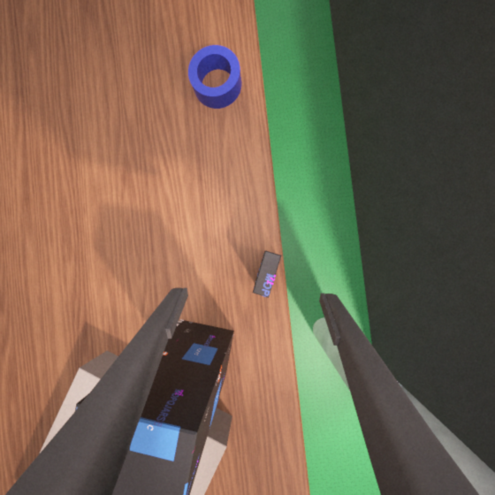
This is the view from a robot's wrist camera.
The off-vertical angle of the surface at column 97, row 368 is 0 degrees.
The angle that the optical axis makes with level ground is 86 degrees.
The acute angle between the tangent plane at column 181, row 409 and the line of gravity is 0 degrees.
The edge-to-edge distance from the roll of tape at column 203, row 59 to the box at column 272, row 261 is 5.9 inches.
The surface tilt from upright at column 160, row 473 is 90 degrees.
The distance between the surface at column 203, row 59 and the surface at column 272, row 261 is 7.9 inches.
